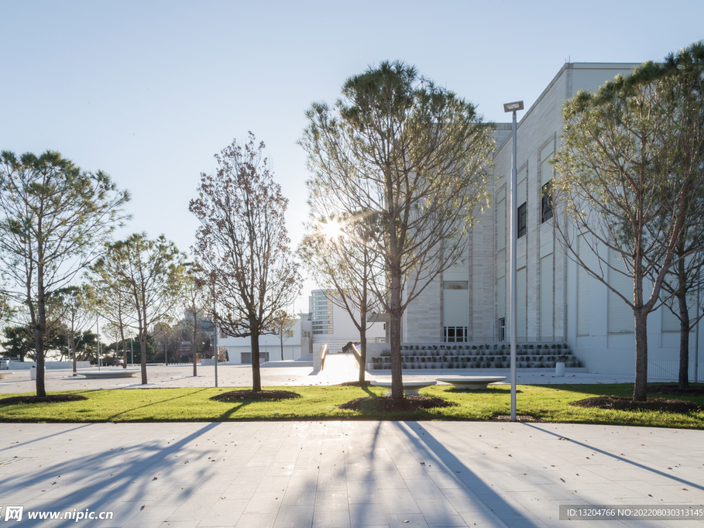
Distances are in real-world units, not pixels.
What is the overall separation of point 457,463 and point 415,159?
340 inches

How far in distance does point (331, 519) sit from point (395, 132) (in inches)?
417

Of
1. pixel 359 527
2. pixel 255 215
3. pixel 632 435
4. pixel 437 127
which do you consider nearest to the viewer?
pixel 359 527

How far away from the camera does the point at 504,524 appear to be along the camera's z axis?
203 inches

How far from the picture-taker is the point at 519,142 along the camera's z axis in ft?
138

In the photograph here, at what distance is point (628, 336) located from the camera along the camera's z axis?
27.6m

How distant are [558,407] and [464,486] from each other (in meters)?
8.47

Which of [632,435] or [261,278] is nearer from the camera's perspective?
[632,435]

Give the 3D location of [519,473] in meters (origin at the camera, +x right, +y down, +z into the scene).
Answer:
(2.40, 3.00, 7.13)

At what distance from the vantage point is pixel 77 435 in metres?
10.5

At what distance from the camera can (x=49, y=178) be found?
16.7m

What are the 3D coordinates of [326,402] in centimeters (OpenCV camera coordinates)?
(-77, 417, 1487)

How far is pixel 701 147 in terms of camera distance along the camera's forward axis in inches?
555

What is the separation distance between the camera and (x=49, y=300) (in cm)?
2026

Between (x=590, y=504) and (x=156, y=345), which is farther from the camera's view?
(x=156, y=345)

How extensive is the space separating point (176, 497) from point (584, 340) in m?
30.3

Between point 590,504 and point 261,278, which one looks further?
point 261,278

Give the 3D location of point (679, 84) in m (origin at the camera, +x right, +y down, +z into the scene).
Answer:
(9.26, -5.09, 14.11)

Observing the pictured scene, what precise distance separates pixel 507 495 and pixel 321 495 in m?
2.30

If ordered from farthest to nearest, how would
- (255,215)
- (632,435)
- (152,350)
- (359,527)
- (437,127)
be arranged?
(152,350)
(255,215)
(437,127)
(632,435)
(359,527)

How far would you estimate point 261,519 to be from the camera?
5.34 metres

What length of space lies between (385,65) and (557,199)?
7428 millimetres

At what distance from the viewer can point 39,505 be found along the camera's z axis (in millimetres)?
5863
